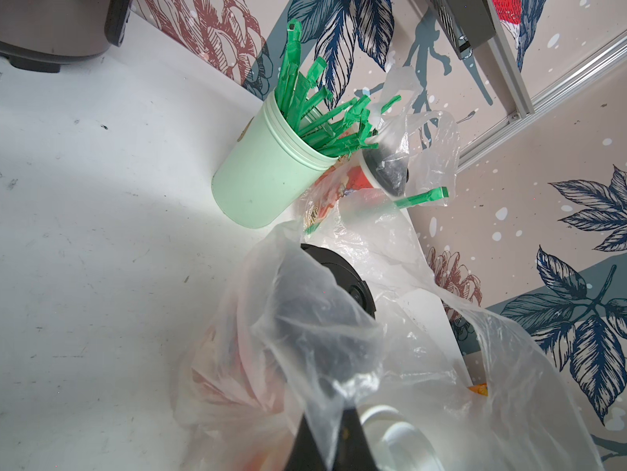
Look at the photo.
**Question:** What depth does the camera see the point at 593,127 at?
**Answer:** Depth: 59.7 centimetres.

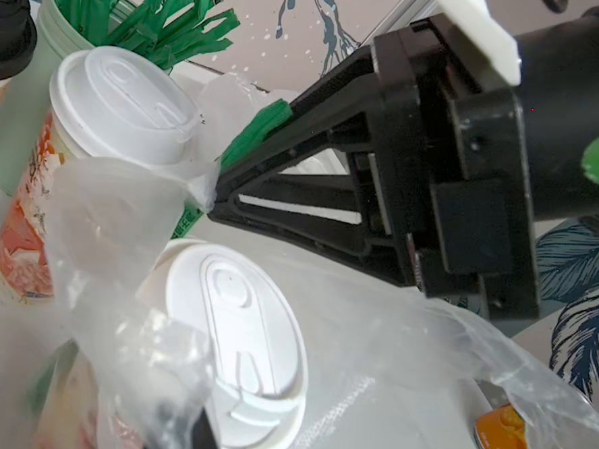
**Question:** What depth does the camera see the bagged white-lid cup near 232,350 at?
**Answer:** Depth: 16.8 centimetres.

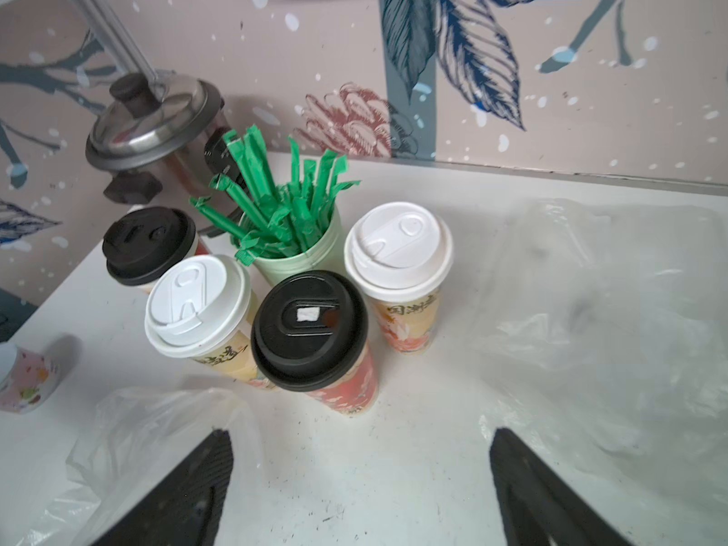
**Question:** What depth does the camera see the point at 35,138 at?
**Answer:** Depth: 54.1 centimetres.

